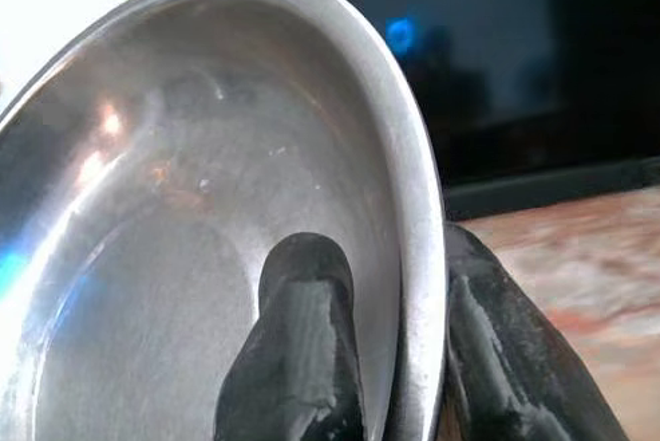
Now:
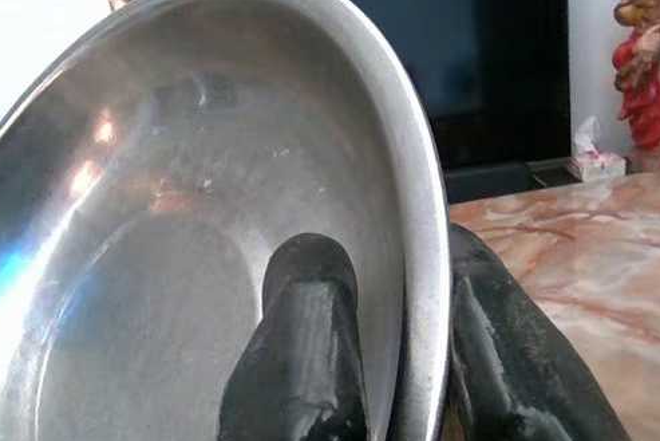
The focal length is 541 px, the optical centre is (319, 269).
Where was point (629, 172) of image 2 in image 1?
out of view
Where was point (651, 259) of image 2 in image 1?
out of view
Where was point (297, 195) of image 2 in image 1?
moved
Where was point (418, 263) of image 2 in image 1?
moved
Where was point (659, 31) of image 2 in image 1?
out of view
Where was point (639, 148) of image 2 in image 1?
out of view
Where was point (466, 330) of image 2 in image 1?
on the gripper
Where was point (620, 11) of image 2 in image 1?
out of view
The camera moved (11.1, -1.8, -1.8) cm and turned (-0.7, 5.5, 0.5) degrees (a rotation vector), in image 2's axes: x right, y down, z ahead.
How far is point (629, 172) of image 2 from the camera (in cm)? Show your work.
Match in image 1: out of view, so can't triangulate
Estimated depth: about 127.6 cm
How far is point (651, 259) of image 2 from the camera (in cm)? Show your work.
Match in image 1: out of view, so can't triangulate
Estimated depth: about 51.8 cm
